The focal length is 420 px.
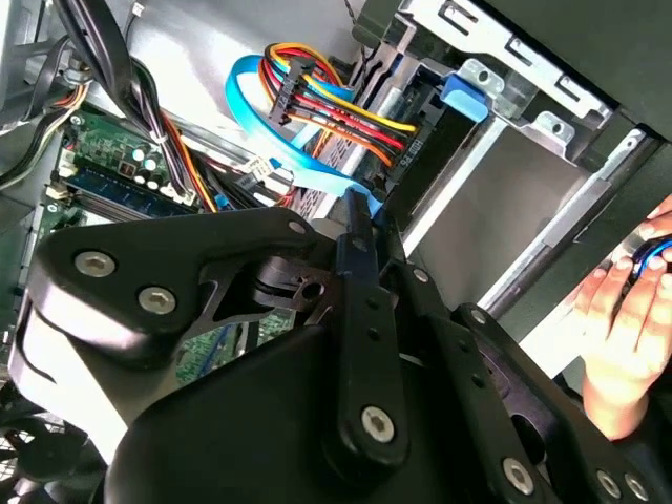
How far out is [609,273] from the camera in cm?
36.8

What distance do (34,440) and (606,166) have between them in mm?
395

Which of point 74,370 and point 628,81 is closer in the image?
point 74,370

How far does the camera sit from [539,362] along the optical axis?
447 mm

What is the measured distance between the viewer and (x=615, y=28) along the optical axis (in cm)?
12.2

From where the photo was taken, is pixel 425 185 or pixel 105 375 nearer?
pixel 105 375

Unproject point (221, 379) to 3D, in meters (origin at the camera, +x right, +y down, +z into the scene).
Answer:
(-0.018, 0.021, 0.067)

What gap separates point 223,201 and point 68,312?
0.208m

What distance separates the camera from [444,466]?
0.071 meters

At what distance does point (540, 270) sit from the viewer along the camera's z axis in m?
0.167

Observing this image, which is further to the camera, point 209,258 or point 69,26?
point 69,26

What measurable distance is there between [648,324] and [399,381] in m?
0.373

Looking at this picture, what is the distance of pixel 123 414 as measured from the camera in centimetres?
6.2

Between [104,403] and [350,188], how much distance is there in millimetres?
110

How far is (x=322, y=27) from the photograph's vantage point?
0.268 metres

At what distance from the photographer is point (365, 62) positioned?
22.4 cm

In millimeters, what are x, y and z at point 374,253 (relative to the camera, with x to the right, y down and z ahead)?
(11, 1, 119)
